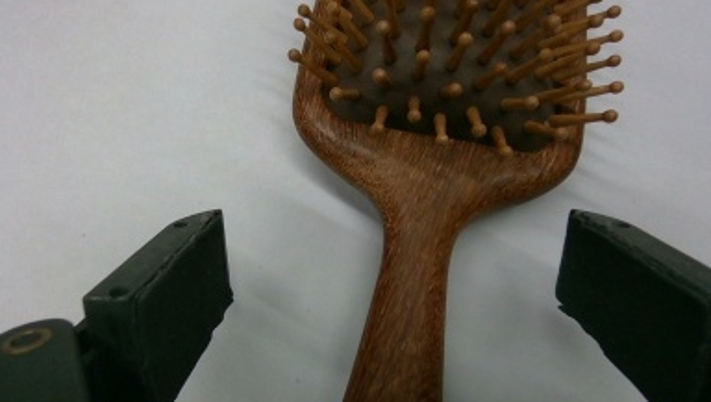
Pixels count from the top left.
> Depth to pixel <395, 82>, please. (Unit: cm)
8.9 centimeters
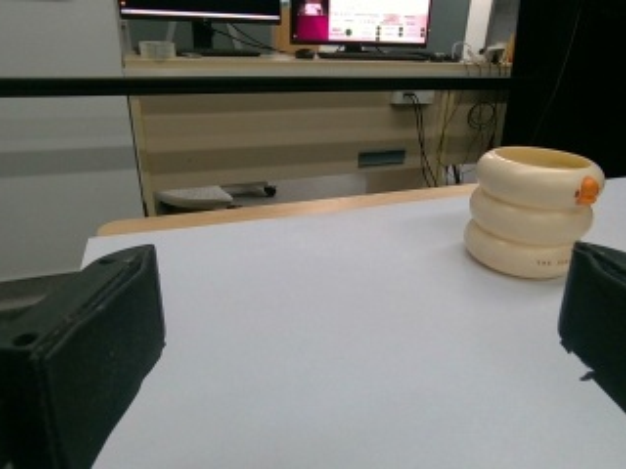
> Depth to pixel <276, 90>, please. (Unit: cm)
114.9 centimeters
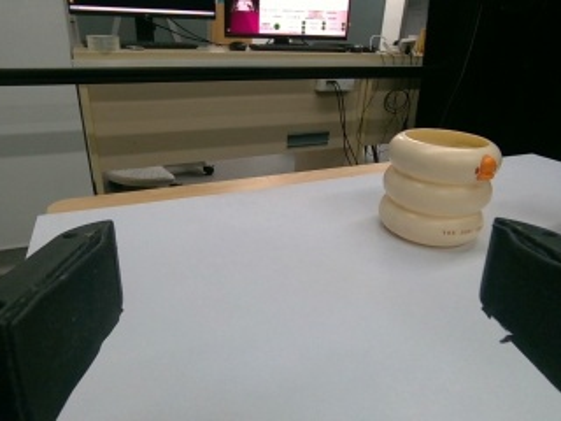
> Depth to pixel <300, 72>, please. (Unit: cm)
123.8 centimeters
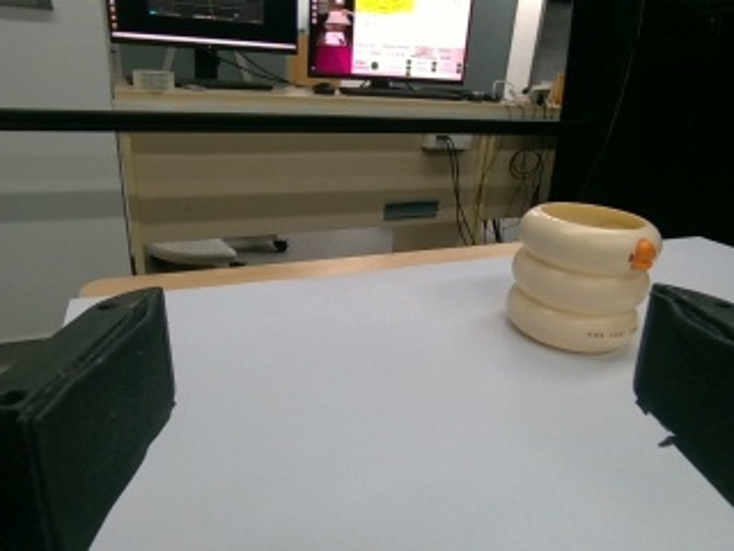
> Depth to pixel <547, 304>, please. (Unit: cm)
38.5 centimeters
